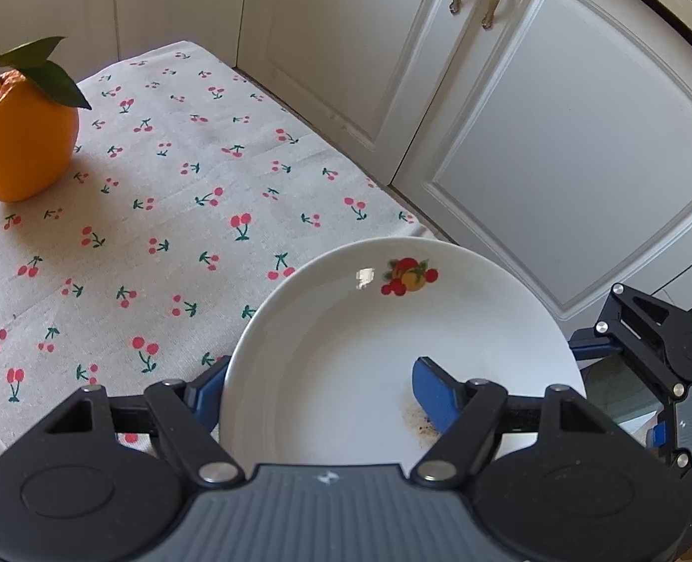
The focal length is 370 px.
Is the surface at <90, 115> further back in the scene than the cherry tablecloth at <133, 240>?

yes

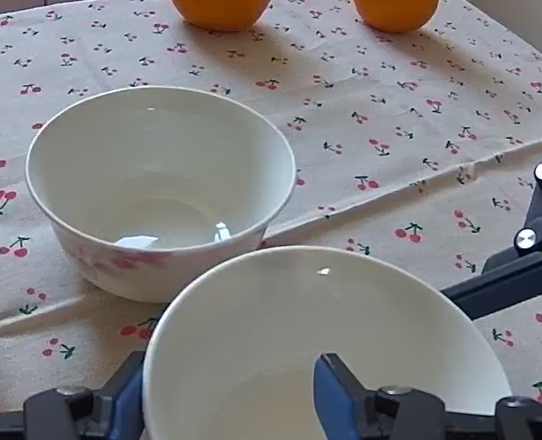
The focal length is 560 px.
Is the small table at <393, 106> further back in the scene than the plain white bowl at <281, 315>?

yes

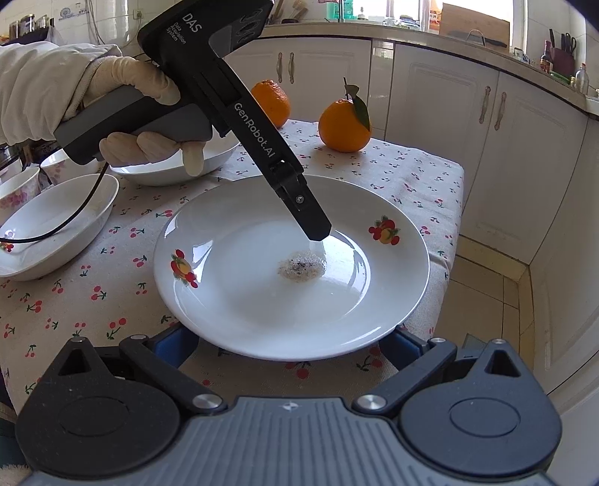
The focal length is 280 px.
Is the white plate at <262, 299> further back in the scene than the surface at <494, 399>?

yes

